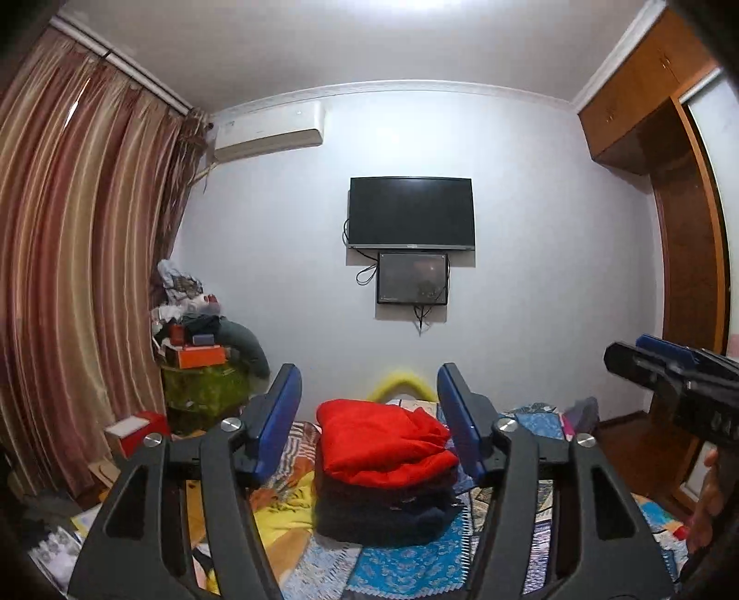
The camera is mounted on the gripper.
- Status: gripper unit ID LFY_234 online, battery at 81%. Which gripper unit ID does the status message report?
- LFY_234
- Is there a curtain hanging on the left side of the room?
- Yes, there is.
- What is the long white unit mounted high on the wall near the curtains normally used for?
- It is an air conditioner, used for cooling or heating the room.
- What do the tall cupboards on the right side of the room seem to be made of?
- They seem to be made of brown wood.
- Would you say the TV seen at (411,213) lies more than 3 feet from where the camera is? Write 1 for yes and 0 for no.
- 1
